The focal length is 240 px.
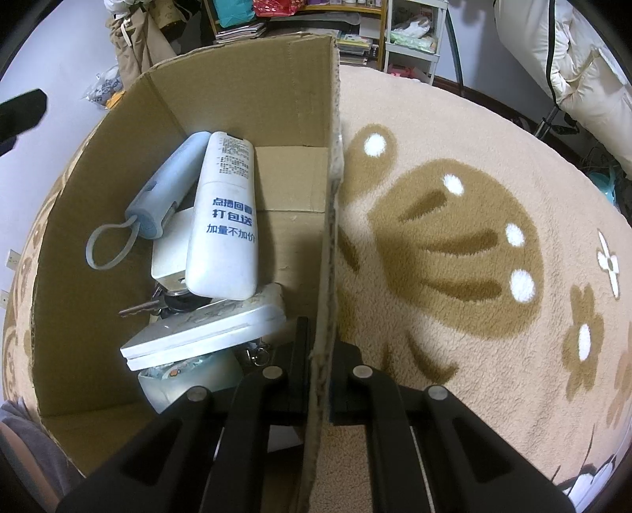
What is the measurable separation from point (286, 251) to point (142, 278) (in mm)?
114

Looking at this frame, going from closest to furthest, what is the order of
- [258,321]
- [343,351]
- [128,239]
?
[343,351], [258,321], [128,239]

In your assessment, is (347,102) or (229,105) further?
(347,102)

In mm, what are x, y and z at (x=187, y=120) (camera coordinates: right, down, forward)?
(-111, -124, 165)

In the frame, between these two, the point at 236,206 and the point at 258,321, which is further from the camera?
the point at 236,206

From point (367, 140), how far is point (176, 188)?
0.562ft

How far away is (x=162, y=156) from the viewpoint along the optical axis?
16.2 centimetres

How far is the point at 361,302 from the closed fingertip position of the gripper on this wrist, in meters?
0.042

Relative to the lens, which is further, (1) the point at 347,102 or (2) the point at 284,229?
(1) the point at 347,102

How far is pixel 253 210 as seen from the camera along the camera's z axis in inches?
5.96

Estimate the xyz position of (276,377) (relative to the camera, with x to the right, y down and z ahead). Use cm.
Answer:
(-1.3, 3.9, 7.6)

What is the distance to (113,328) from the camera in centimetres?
12.0

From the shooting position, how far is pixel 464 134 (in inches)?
8.25

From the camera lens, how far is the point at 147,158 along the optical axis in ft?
0.472

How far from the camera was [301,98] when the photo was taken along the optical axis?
0.149 metres

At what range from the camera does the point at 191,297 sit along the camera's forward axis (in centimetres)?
14.6

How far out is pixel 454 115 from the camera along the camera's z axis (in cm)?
22.5

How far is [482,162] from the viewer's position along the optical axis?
0.192 metres

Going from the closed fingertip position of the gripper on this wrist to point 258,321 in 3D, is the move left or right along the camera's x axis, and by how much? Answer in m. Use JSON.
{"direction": "left", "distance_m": 0.028}

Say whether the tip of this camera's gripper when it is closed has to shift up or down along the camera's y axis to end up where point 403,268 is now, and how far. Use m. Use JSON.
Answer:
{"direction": "up", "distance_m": 0.032}

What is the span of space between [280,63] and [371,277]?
0.159m

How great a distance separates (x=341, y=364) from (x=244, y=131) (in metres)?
0.194

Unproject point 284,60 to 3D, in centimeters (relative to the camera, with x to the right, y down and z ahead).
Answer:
(-1.9, -13.1, 11.6)

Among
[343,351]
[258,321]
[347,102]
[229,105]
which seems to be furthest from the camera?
[347,102]

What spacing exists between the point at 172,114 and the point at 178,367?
195mm

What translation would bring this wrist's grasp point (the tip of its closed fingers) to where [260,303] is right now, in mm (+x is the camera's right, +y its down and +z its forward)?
(-28, -16, -8)

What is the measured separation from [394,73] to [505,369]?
3.517 ft
